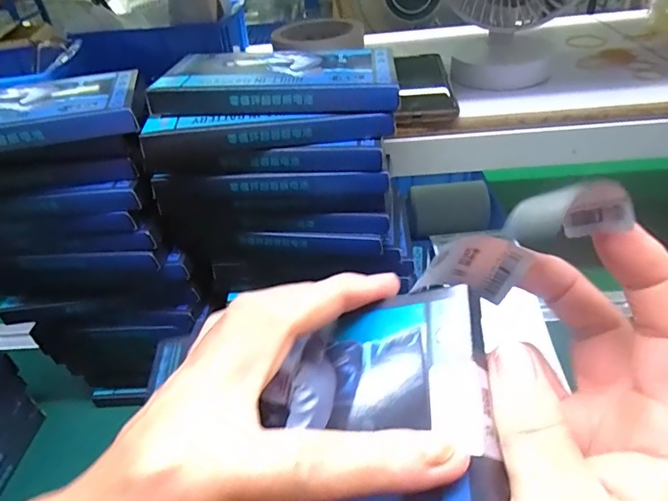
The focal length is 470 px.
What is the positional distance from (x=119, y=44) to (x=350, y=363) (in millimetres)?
477

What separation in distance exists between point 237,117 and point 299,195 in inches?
2.63

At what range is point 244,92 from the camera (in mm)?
307

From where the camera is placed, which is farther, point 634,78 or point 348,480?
point 634,78

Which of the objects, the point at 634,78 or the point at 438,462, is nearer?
the point at 438,462

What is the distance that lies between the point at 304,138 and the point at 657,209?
1.916 ft

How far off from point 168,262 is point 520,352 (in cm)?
28.3

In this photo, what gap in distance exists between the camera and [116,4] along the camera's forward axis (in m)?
0.627

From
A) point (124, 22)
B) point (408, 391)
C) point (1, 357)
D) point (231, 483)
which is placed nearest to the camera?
point (231, 483)

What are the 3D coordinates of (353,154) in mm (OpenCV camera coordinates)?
(13, -64, 313)

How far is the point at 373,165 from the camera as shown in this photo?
1.042ft

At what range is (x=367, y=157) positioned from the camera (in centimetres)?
31.4

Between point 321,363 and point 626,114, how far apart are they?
38.5 cm

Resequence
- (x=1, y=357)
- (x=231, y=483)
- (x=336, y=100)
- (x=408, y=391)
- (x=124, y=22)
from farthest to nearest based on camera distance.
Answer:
1. (x=124, y=22)
2. (x=1, y=357)
3. (x=336, y=100)
4. (x=408, y=391)
5. (x=231, y=483)

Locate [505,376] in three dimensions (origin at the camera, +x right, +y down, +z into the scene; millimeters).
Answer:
(59, 43, 161)

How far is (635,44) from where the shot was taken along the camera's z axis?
1.697ft

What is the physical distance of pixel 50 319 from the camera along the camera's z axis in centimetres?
40.2

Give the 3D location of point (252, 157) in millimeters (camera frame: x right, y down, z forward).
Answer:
(-56, -63, 319)

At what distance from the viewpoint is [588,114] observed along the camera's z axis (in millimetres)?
414

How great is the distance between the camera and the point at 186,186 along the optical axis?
1.106ft

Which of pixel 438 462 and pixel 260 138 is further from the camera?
pixel 260 138

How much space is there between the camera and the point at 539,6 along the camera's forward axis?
1.403 ft

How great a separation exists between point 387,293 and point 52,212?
27.5 centimetres
